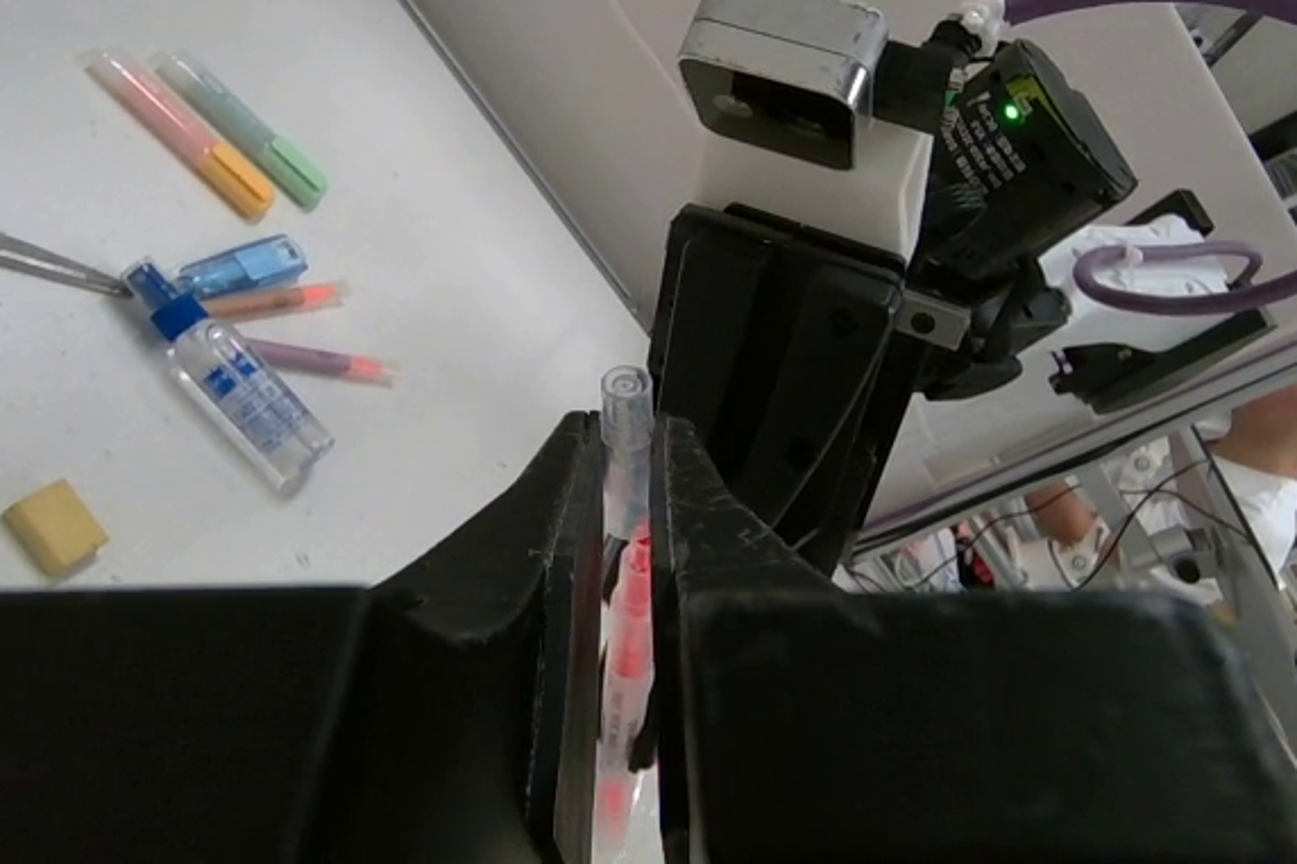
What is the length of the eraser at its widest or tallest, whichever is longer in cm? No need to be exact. Approx. 4 centimeters
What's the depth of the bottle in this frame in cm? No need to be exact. Approx. 45 centimeters
